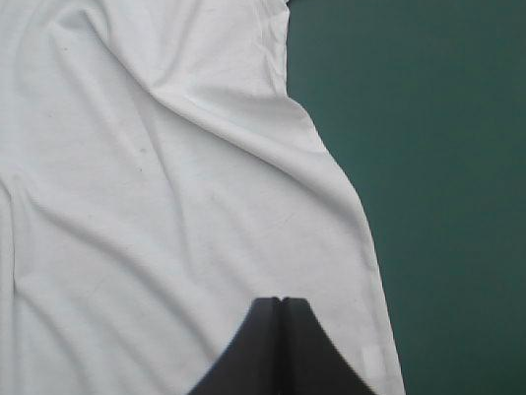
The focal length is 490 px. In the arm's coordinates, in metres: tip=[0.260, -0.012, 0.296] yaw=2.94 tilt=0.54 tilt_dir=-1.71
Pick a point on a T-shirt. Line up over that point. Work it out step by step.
T-shirt: at (139, 209)
Spot straight below the gripper: (284, 306)
Offset right in the picture ≈ -0.103 m
Offset up in the picture ≈ 0.066 m
Picture right, in the arm's axes = (cos(yaw), sin(yaw)) = (cos(2.94), sin(2.94)) = (-0.980, 0.200)
Picture up, in the arm's axes = (-sin(yaw), cos(yaw)) = (-0.200, -0.980)
Move = offset right · picture right + offset up · picture up = -0.103 · (-0.980, 0.200) + 0.066 · (-0.200, -0.980) = (0.088, -0.085) m
Target = tip + move = (0.260, -0.012) + (0.088, -0.085) = (0.348, -0.097) m
Length of the move = √(0.088² + (-0.085)²) = 0.122 m
Already lined up (within 0.02 m)? 0.122 ≥ 0.02, so no
